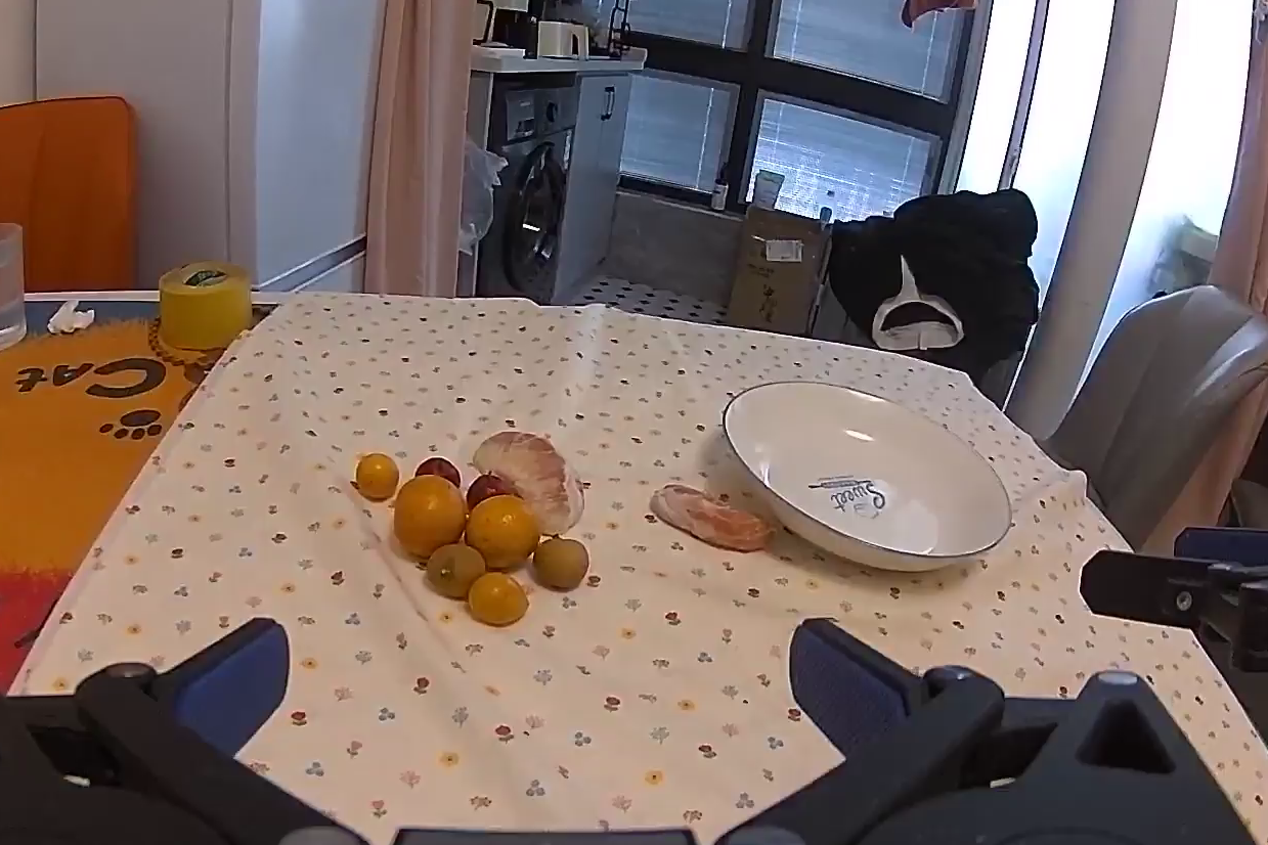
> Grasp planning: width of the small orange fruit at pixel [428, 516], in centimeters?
About 4.0 centimeters across.
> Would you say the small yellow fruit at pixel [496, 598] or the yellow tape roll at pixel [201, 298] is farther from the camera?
It's the yellow tape roll.
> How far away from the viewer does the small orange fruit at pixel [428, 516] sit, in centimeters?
I'd estimate 37.7 centimeters.
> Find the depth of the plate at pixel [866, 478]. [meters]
Roughly 0.508 meters.
